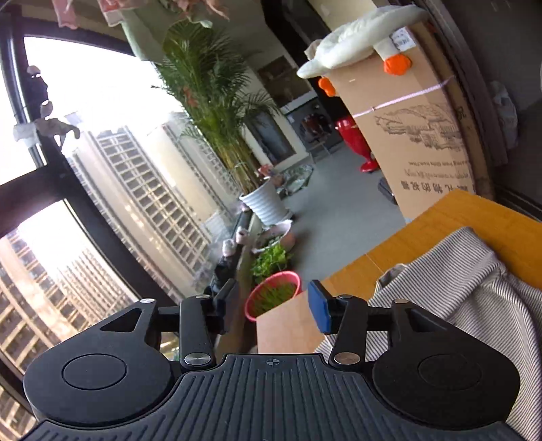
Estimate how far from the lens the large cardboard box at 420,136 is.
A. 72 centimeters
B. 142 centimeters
A. 72 centimeters
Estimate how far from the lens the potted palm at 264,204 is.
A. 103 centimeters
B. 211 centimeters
B. 211 centimeters
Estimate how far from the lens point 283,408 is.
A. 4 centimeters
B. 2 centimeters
A. 4 centimeters
